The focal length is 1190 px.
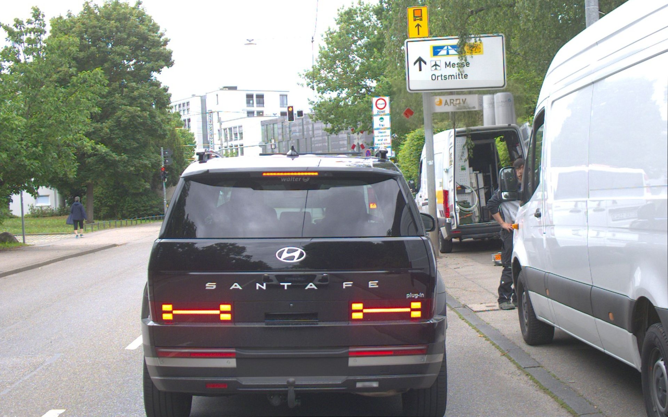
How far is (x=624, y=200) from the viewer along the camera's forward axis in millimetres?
7188

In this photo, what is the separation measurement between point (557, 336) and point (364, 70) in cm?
5501

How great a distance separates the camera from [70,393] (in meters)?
8.80

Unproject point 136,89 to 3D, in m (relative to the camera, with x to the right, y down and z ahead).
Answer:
(-9.69, -5.70, 59.29)

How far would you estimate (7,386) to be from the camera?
9252 mm

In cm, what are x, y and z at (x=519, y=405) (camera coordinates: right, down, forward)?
(130, 139, 826)

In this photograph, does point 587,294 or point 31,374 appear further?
point 31,374

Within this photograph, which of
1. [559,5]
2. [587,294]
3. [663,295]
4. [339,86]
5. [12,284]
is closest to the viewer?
[663,295]

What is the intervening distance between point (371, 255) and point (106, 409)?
266 centimetres

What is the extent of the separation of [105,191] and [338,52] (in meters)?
18.8

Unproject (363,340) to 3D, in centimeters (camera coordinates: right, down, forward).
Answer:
(18, 75, 661)

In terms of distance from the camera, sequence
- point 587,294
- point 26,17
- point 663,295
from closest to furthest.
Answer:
point 663,295 < point 587,294 < point 26,17

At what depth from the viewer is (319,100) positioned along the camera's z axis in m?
66.1

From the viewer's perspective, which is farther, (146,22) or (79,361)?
(146,22)

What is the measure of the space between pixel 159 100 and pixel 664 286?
5495cm

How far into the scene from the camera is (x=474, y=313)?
14.1 m

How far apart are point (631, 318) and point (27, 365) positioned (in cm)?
551

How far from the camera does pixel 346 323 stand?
260 inches

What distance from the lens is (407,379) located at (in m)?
6.75

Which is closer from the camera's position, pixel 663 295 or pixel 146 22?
pixel 663 295

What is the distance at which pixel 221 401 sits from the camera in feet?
24.6

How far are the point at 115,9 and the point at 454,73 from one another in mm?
40486

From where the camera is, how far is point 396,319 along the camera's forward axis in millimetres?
6720
